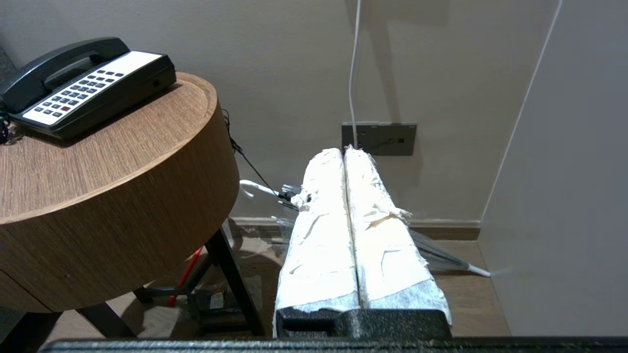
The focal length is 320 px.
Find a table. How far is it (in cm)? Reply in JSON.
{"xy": [113, 215], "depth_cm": 34.8}
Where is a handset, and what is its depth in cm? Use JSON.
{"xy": [59, 61], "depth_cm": 47.9}
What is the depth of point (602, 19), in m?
0.456
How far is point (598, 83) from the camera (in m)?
0.465
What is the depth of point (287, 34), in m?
0.616
